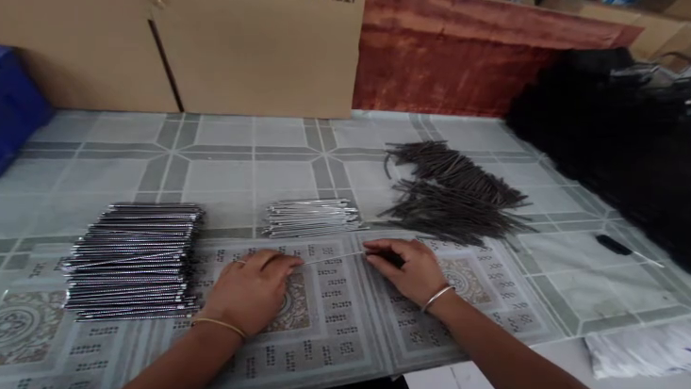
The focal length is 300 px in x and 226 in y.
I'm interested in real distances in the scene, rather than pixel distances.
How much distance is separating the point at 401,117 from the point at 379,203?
39.7 cm

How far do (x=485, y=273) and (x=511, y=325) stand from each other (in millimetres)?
98

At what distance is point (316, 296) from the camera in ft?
1.189

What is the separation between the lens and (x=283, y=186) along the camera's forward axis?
1.725 feet

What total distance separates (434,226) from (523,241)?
168mm

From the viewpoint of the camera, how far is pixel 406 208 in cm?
51.3

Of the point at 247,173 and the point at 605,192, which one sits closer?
the point at 247,173

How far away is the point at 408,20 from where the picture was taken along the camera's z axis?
2.080ft

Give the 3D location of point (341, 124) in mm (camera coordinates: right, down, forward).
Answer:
(-6, -208, 725)

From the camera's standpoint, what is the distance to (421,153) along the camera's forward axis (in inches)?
24.37

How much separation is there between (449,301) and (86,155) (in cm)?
62.7

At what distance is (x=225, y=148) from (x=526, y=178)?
0.632 metres

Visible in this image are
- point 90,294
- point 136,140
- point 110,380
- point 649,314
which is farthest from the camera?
point 136,140

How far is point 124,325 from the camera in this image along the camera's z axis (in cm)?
31.3

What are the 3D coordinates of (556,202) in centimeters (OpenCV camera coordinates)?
(44.3, 2.4, 60.2)

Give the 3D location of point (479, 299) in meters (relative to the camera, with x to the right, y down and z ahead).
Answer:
(0.188, 0.194, 0.384)

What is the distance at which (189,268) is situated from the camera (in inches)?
14.56

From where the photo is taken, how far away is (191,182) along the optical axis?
50.7cm

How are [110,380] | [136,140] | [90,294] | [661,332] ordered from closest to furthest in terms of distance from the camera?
[110,380], [90,294], [136,140], [661,332]

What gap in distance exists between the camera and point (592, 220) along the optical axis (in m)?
0.575

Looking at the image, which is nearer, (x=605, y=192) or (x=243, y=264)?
(x=243, y=264)

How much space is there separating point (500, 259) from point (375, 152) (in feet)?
1.214

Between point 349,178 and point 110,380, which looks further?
point 349,178
